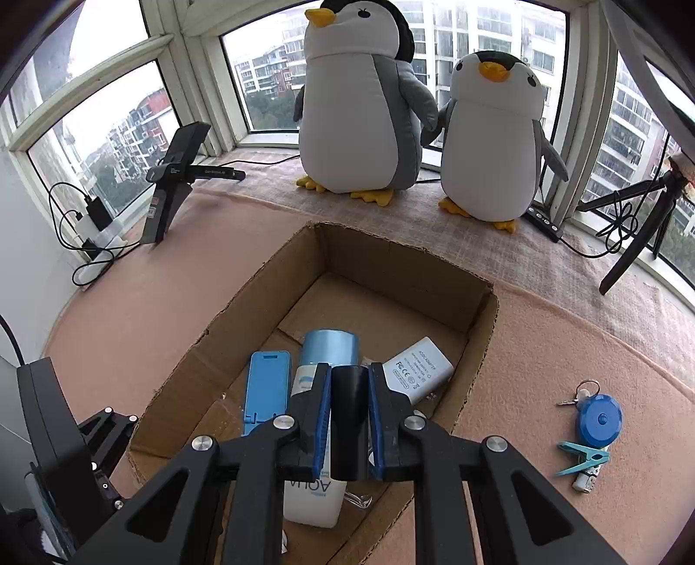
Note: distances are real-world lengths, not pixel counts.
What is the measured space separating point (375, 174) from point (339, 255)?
14.2 centimetres

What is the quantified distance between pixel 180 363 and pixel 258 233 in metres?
0.212

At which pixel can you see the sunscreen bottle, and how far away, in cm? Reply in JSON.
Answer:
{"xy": [304, 380], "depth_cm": 17.7}

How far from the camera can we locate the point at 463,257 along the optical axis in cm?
26.8

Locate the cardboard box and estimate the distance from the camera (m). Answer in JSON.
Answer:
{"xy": [260, 299], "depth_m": 0.210}

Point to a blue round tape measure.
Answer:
[599, 419]

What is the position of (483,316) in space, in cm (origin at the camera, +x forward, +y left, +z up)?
(17.9, -9.8, -1.1)

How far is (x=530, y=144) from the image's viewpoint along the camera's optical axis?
19.2 centimetres

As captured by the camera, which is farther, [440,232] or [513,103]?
[440,232]

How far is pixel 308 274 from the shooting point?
0.249 m

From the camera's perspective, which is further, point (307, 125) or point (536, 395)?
point (307, 125)

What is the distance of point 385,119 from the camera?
0.255m

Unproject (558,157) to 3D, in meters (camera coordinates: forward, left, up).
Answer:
(0.193, -0.229, 0.157)

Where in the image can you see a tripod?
(647, 230)

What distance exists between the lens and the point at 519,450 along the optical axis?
154 millimetres

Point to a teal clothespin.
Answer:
(594,458)

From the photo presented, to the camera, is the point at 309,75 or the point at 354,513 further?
the point at 309,75

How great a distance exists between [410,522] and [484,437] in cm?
8.5

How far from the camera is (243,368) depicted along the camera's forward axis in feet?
0.722

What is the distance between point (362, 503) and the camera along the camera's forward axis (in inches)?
5.85

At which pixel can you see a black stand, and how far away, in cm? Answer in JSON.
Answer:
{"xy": [173, 182], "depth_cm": 33.8}

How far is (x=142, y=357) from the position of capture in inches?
9.52
